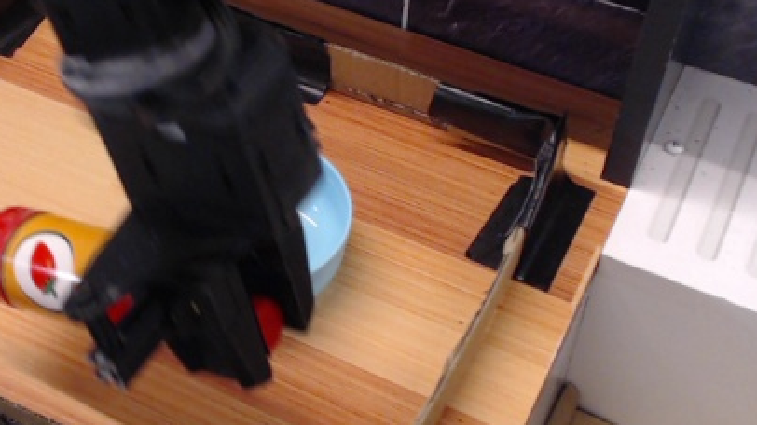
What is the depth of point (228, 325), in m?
0.303
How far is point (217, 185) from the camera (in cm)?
27.4
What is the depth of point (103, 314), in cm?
27.3
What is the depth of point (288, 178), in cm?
28.0
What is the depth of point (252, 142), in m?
0.265
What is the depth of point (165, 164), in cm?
28.0
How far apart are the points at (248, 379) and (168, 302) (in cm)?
3.9
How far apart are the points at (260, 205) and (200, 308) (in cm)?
3.9
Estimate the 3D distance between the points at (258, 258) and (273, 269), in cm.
0.6
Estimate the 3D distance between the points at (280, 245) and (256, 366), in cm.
3.5
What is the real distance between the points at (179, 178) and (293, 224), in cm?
5.5
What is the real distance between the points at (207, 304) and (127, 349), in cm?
2.4
